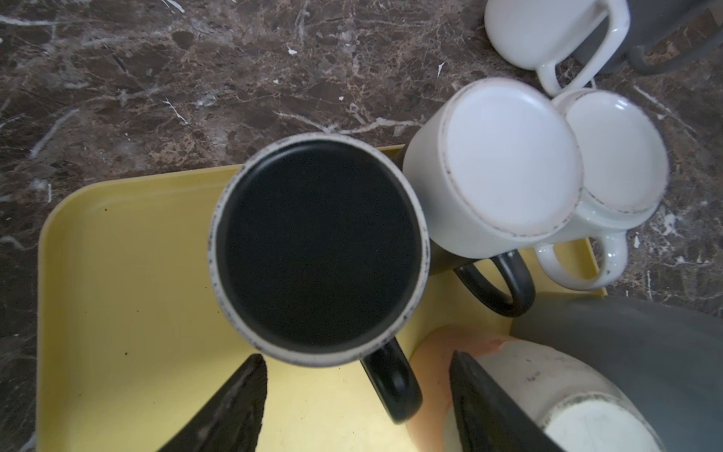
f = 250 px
### For the shortest reach from an image edge to the yellow tray near [117, 274], should the arm enter from the right or left edge?
left

### Pushed sideways the long way to the frame's border, which border does the yellow tray near [117, 274] hit, left or right?
right

